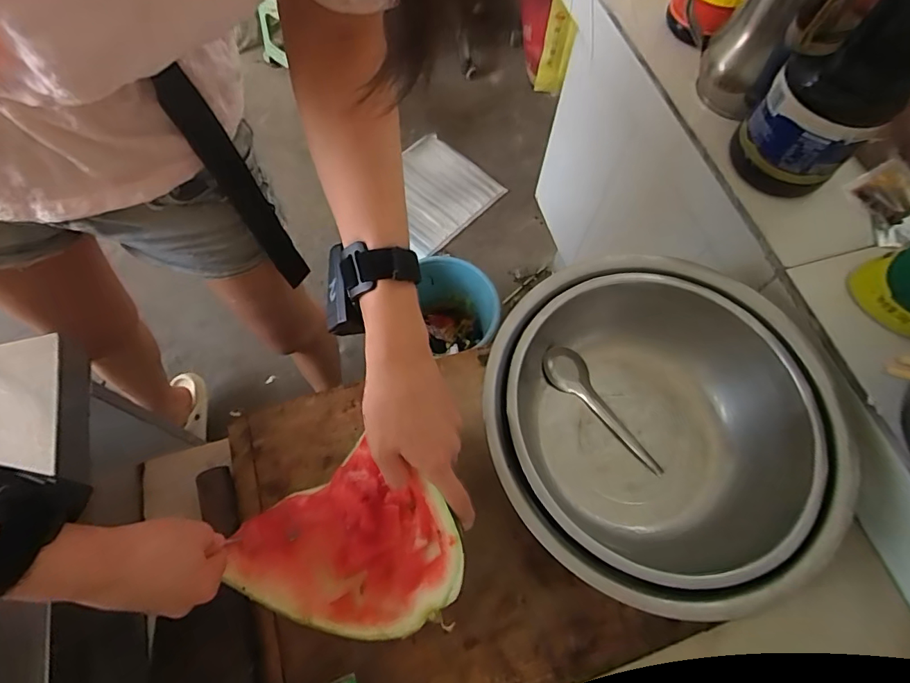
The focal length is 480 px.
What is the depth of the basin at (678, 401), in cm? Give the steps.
Edge pixels: (487, 443), (855, 445)
Real size ≈ 36.5 cm
Apparent size = √((855 - 487)² + (445 - 443)²) = 368 px
Depth = focal length · real size / apparent size = 480 · 36.5 / 368 = 47.6 cm
